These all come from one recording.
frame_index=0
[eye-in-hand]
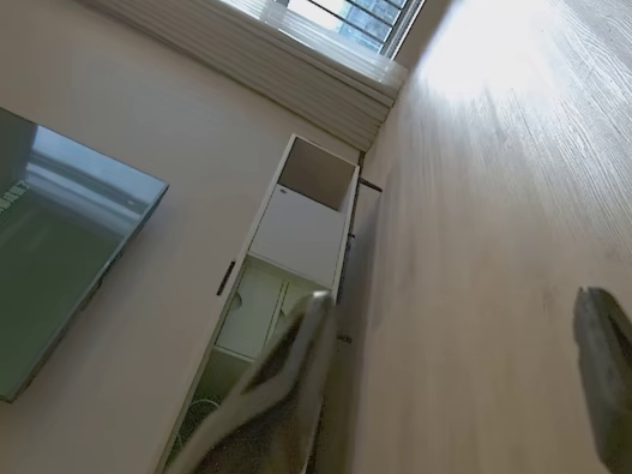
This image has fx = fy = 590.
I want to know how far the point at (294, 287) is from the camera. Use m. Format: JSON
{"estimate_m": 2.02}
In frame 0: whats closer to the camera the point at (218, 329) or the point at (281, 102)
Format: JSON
{"estimate": "point at (218, 329)"}
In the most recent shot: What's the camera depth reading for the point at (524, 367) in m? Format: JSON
{"estimate_m": 1.01}
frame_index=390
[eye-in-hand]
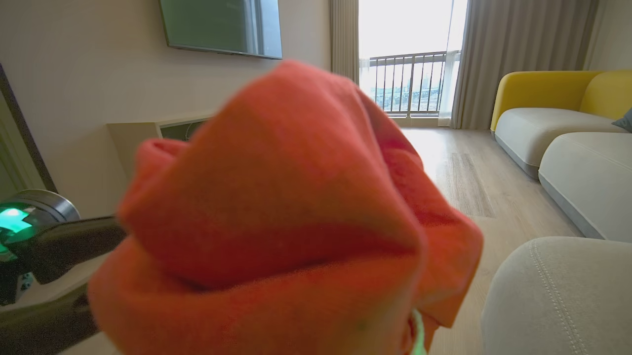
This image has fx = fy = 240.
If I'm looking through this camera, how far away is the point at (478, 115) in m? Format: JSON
{"estimate_m": 2.96}
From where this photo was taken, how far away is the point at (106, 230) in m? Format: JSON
{"estimate_m": 0.11}
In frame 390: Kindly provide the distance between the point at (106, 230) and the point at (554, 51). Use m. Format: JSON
{"estimate_m": 3.82}
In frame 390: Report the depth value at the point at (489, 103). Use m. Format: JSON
{"estimate_m": 2.88}
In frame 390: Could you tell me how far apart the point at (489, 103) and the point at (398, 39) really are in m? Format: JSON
{"estimate_m": 1.39}
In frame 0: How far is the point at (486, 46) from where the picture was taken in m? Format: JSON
{"estimate_m": 2.14}
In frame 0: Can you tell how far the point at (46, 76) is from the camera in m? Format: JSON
{"estimate_m": 3.00}
